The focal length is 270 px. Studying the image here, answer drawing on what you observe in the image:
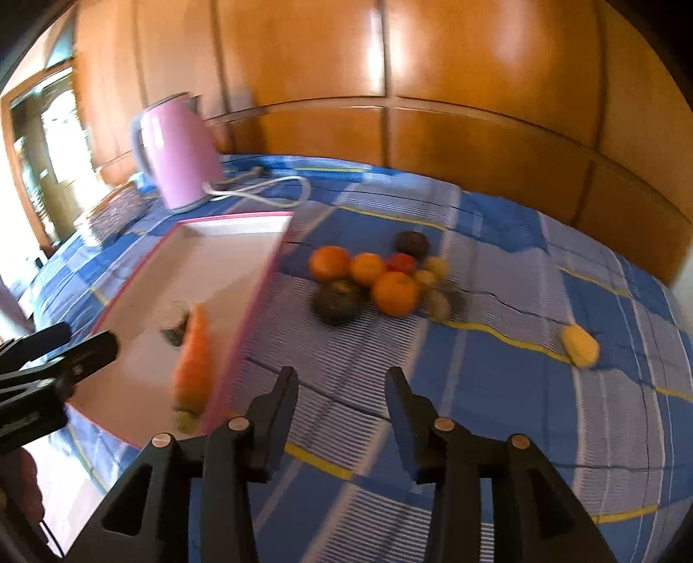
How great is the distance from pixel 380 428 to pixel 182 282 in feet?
0.888

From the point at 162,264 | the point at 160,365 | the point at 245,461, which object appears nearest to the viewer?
the point at 245,461

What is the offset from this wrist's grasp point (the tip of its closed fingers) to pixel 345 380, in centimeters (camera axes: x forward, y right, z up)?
(6.7, 0.2, -2.3)

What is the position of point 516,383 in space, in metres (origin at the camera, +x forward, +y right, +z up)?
(0.179, 0.146, -0.068)

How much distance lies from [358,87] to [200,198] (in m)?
0.367

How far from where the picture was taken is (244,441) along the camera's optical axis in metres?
0.070

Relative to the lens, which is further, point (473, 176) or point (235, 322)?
point (473, 176)

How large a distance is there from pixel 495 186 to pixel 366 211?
25.4 centimetres

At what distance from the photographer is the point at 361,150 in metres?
0.455

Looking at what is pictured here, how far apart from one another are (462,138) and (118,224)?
2.410 ft

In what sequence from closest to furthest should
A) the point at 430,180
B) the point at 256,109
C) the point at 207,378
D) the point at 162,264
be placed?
the point at 207,378, the point at 162,264, the point at 430,180, the point at 256,109

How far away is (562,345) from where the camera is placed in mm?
198

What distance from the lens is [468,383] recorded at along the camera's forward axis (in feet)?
0.608

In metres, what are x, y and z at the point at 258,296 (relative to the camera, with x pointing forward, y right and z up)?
(0.228, -0.073, 0.005)

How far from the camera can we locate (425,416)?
0.080 m

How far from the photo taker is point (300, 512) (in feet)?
0.416

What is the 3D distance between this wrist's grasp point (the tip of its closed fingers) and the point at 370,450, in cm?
6.9

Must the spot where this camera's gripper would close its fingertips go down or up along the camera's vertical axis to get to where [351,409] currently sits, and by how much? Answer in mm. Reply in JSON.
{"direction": "down", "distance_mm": 40}

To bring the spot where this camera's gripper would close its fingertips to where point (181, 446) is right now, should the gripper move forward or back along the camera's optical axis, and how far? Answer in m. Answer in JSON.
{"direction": "back", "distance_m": 0.063}

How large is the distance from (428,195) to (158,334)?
0.416 meters

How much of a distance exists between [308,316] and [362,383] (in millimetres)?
83

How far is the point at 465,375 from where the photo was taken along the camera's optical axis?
0.192 metres

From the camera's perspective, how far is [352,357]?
0.210 m

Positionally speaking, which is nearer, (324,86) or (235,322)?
(235,322)

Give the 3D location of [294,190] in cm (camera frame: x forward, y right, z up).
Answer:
(43.8, -8.3, 19.8)

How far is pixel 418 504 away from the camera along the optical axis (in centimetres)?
12.6
